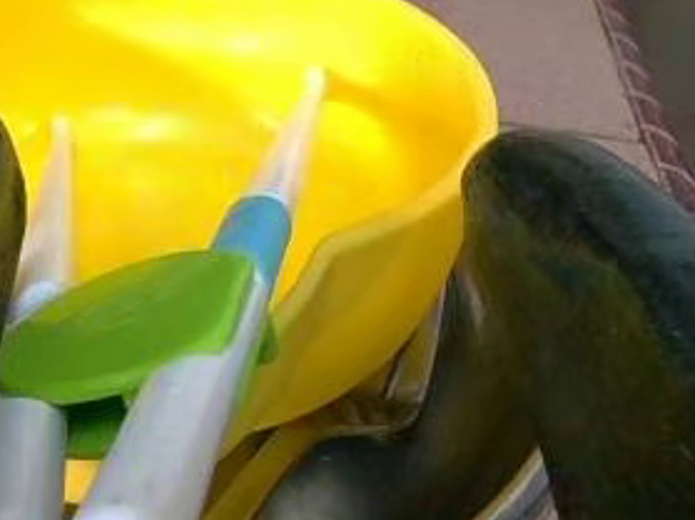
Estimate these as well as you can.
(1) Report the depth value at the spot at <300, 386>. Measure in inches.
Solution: 5.5
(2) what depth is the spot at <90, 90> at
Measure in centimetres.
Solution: 20.8
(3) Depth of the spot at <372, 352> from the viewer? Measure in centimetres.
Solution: 15.5
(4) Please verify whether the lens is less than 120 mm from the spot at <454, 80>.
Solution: No.
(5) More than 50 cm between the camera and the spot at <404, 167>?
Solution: No.
